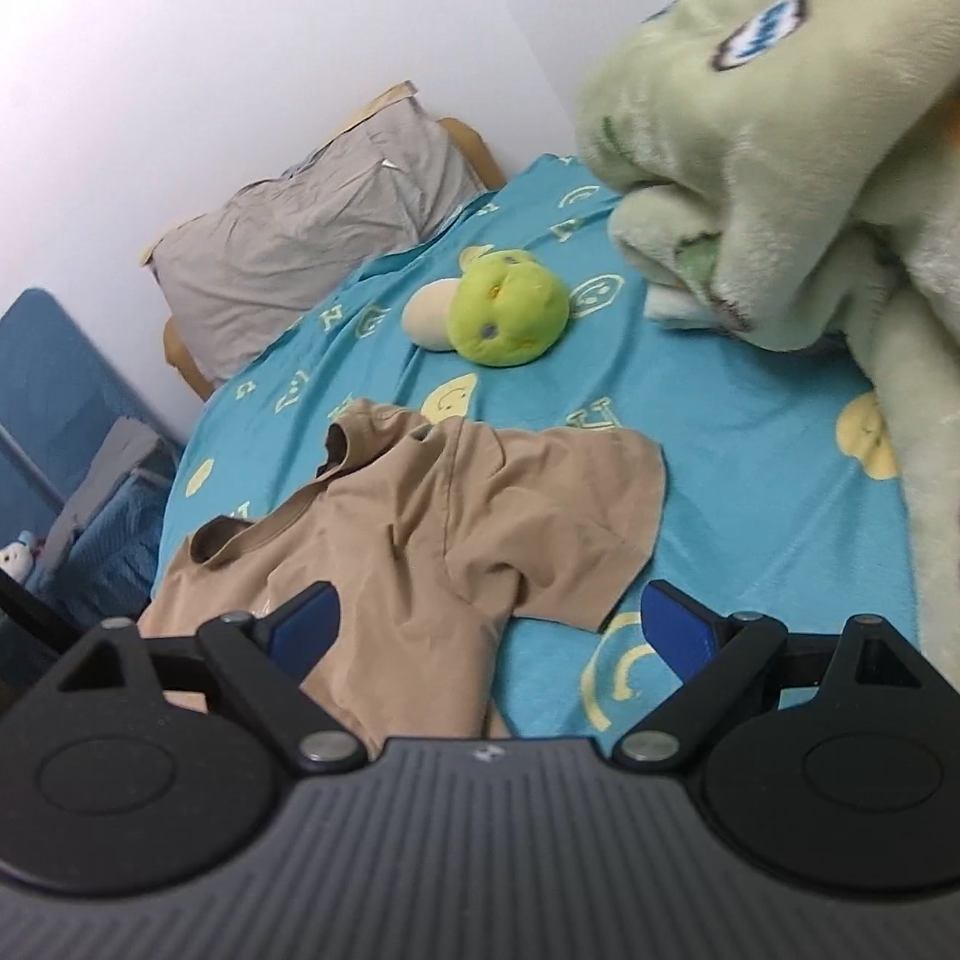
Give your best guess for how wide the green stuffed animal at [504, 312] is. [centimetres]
10.7 cm
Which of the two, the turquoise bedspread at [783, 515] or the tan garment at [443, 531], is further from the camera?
the tan garment
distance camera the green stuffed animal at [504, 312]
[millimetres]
507 mm
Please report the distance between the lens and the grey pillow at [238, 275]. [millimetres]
945 mm
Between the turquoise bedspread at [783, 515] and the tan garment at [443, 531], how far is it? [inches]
8.5 in
